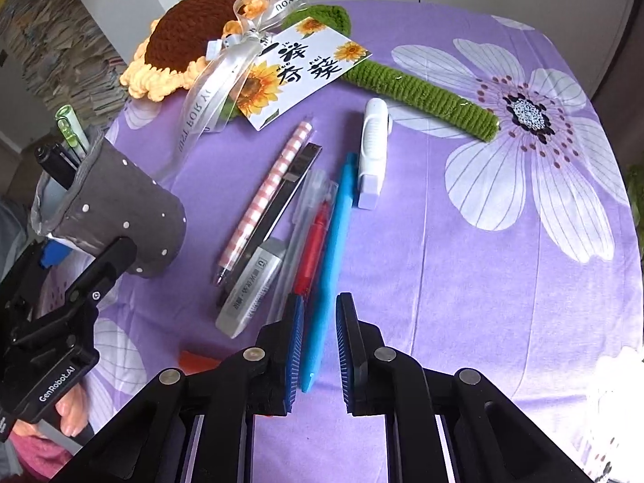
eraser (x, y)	<251, 291>
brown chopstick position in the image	Not in this picture
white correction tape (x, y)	<372, 149>
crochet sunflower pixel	<180, 32>
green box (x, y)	Green box not found
